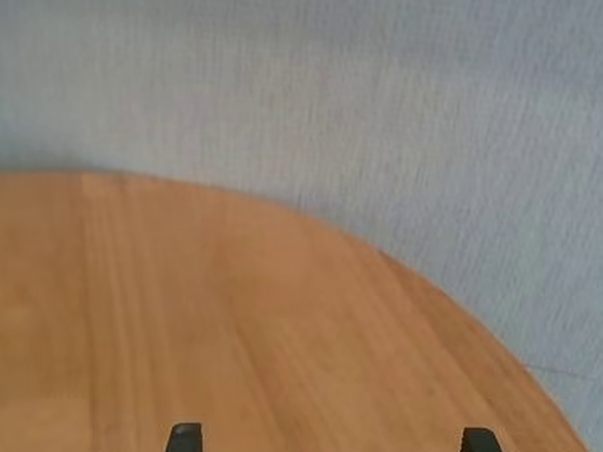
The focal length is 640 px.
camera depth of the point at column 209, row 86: 46 centimetres
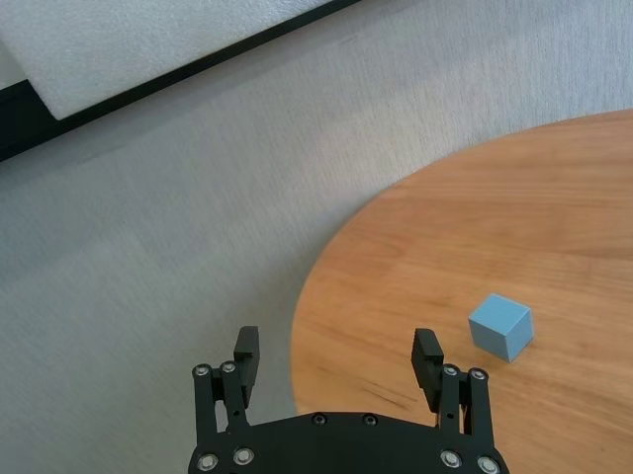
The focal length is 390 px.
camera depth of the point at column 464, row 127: 57 centimetres
